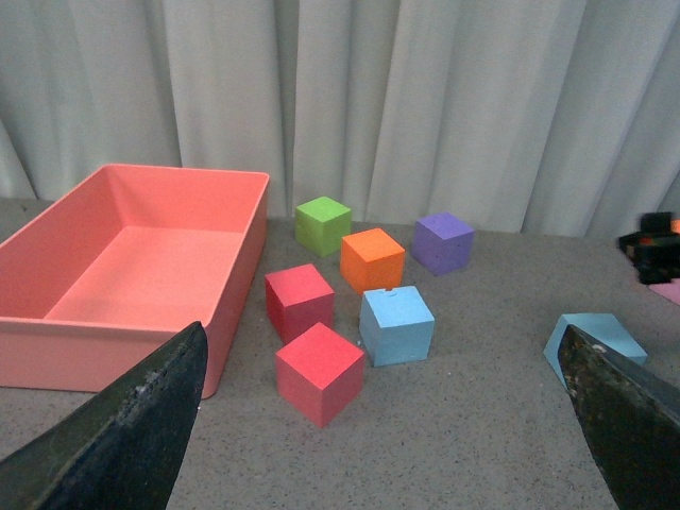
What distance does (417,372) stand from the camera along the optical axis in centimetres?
45.8

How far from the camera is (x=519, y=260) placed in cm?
65.8

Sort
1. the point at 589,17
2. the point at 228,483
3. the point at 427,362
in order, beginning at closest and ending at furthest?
1. the point at 228,483
2. the point at 427,362
3. the point at 589,17

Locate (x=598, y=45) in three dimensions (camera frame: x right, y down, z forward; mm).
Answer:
(354, -295, 573)

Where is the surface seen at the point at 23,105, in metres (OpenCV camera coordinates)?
(-0.495, -0.244, 0.659)

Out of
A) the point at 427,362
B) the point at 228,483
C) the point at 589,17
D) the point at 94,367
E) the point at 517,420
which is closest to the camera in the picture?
the point at 228,483

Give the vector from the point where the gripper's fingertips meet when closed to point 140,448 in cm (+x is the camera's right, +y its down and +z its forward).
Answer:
(-4.4, 1.4, -3.0)

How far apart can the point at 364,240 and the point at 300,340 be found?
0.650 ft

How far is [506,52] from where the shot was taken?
569mm

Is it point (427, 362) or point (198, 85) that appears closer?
point (427, 362)

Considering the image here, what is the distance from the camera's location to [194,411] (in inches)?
3.64

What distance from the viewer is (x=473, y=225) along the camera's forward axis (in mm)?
717

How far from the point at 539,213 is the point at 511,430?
443 mm

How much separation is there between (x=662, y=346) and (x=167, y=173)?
2.294ft

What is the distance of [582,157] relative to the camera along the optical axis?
649 millimetres

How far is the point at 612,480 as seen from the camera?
3.24 inches

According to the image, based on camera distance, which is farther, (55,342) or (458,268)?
(458,268)

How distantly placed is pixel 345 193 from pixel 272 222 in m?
0.132

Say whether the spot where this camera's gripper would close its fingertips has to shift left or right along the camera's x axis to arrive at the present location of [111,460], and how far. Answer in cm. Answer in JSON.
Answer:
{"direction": "left", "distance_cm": 4.5}

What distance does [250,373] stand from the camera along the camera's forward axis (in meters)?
0.444

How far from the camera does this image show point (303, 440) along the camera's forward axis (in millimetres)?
383

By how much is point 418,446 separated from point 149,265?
1.407 ft

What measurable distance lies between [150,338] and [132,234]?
363 millimetres

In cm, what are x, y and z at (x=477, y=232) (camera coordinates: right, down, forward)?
(23.6, -5.0, 72.3)

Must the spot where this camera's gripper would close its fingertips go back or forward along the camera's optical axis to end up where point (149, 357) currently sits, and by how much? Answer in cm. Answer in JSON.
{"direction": "back", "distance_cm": 1.8}

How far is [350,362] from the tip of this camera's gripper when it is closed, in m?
0.293

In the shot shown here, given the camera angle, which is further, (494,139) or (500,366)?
(494,139)
